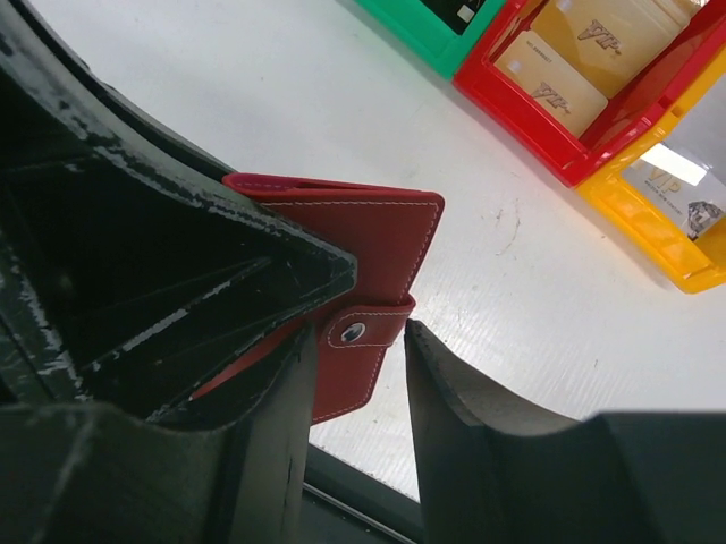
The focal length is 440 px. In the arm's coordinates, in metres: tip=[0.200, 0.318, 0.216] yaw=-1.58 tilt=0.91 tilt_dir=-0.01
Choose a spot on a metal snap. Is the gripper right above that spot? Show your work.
Metal snap: at (356, 329)
Going straight down, the gripper lands at: (360, 328)
Error right in the picture ≈ -0.001 m
Error up in the picture ≈ -0.001 m
Picture right, in the arm's axes = (cos(yaw), sin(yaw)) = (cos(-1.58), sin(-1.58)) = (-0.009, -1.000)
Picture up, in the arm's axes = (-sin(yaw), cos(yaw)) = (1.000, -0.009)
Move = error right × picture right + error up × picture up = -0.001 × (-0.009, -1.000) + (-0.001) × (1.000, -0.009) = (-0.001, 0.001) m
New position = tip + move = (0.200, 0.318) + (-0.001, 0.001) = (0.199, 0.319) m
Distance to move = √((-0.001)² + 0.001²) = 0.001 m
Lined up (within 0.02 m)? 0.001 < 0.02, so yes
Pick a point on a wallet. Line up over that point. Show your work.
Wallet: at (383, 226)
Going straight down, the gripper lands at: (360, 328)
Error right in the picture ≈ 0.008 m
Error up in the picture ≈ 0.033 m
Picture right, in the arm's axes = (cos(yaw), sin(yaw)) = (cos(-1.58), sin(-1.58)) = (-0.009, -1.000)
Picture up, in the arm's axes = (-sin(yaw), cos(yaw)) = (1.000, -0.009)
Move = error right × picture right + error up × picture up = 0.008 × (-0.009, -1.000) + 0.033 × (1.000, -0.009) = (0.033, -0.008) m
New position = tip + move = (0.200, 0.318) + (0.033, -0.008) = (0.233, 0.310) m
Distance to move = √(0.033² + (-0.008)²) = 0.034 m
Lined up before moving (within 0.02 m)? 0.034 ≥ 0.02, so no
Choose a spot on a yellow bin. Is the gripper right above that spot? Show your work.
Yellow bin: at (649, 189)
Going straight down, the gripper lands at: (360, 328)
Error right in the picture ≈ 0.220 m
Error up in the picture ≈ 0.089 m
Picture right, in the arm's axes = (cos(yaw), sin(yaw)) = (cos(-1.58), sin(-1.58)) = (-0.009, -1.000)
Picture up, in the arm's axes = (-sin(yaw), cos(yaw)) = (1.000, -0.009)
Move = error right × picture right + error up × picture up = 0.220 × (-0.009, -1.000) + 0.089 × (1.000, -0.009) = (0.087, -0.221) m
New position = tip + move = (0.200, 0.318) + (0.087, -0.221) = (0.287, 0.097) m
Distance to move = √(0.087² + (-0.221)²) = 0.238 m
Lined up (within 0.02 m)? 0.238 ≥ 0.02, so no
